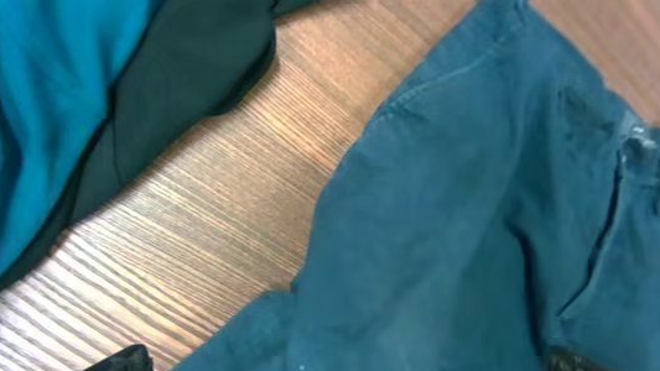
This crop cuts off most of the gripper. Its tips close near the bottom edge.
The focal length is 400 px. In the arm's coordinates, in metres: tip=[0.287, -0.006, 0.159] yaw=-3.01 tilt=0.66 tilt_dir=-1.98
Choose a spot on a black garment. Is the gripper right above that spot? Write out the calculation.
Black garment: at (203, 56)
Going straight down, the gripper lands at: (246, 300)
Error right in the picture ~ -0.034 m
Error up in the picture ~ 0.139 m
Picture right, in the arm's axes = (cos(yaw), sin(yaw)) = (cos(-3.01), sin(-3.01)) = (-0.991, -0.131)
Picture up, in the arm's axes = (-sin(yaw), cos(yaw)) = (0.131, -0.991)
Move = error right * picture right + error up * picture up = -0.034 * (-0.991, -0.131) + 0.139 * (0.131, -0.991) = (0.052, -0.133) m
Target = tip + move = (0.287, -0.006) + (0.052, -0.133) = (0.339, -0.139) m
Length of the move = sqrt(0.052**2 + (-0.133)**2) = 0.143 m
Lined up (within 0.02 m)? 0.143 >= 0.02, so no
